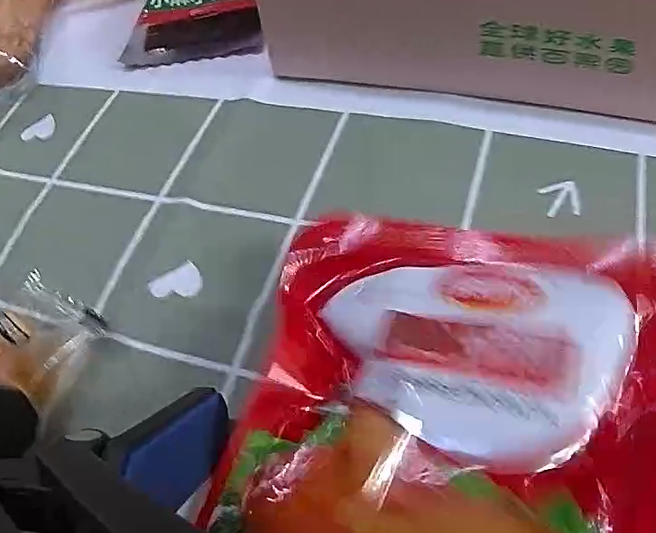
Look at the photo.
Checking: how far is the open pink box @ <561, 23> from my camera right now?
The open pink box @ <561, 23> sits about 18.2 cm away.
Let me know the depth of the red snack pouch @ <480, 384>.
About 11.7 cm from the camera.
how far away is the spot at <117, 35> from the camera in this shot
27.4 cm from the camera.
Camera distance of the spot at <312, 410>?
The spot at <312, 410> sits about 12.4 cm away.
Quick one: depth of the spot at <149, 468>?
Somewhere near 10.2 cm.
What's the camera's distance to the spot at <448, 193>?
The spot at <448, 193> sits about 19.3 cm away.
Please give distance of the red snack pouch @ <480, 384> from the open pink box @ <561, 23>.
They're about 12.1 cm apart.
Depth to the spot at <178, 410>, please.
The depth is 12.1 cm.
